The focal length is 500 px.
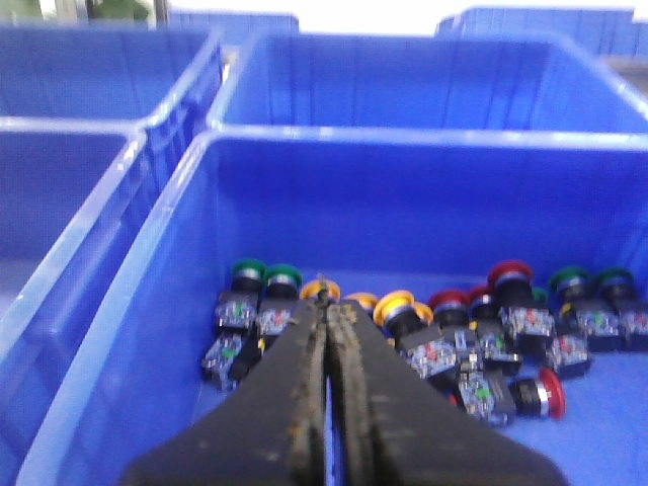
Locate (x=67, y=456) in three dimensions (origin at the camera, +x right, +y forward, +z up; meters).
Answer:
(-0.107, 0.208, -0.098)

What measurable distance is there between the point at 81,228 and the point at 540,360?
1.218 ft

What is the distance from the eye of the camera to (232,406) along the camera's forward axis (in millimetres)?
73

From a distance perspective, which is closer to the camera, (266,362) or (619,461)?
(266,362)

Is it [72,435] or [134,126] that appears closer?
[72,435]

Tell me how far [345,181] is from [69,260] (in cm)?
23.4

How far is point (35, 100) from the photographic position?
73.6cm

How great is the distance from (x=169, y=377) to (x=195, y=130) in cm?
29.6

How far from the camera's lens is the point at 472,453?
0.06m

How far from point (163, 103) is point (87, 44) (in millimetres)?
309

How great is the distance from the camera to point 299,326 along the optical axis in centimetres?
10.8

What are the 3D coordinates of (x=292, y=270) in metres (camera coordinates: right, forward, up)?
(-0.031, 0.470, -0.048)

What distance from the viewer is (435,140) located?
0.42m

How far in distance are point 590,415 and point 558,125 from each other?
386 mm

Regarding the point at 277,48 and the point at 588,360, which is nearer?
the point at 588,360

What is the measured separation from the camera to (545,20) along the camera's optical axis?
1.34 m

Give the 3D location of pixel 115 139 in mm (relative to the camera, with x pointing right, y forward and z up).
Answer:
(-177, 422, 69)

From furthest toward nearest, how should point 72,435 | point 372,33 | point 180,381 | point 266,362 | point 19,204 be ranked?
point 372,33 > point 19,204 > point 180,381 > point 72,435 > point 266,362

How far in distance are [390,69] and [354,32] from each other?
0.232ft

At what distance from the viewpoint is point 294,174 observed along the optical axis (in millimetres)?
442

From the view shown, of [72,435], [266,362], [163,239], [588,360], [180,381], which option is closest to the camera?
[266,362]

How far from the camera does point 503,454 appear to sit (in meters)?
0.06

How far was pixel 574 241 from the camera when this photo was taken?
47.7 centimetres
